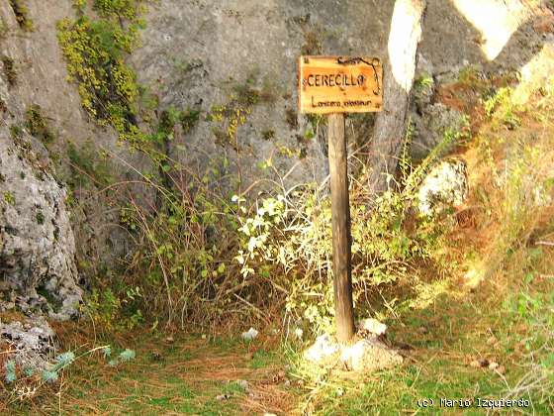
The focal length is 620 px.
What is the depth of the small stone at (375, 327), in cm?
449.6
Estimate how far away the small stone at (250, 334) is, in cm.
500.0
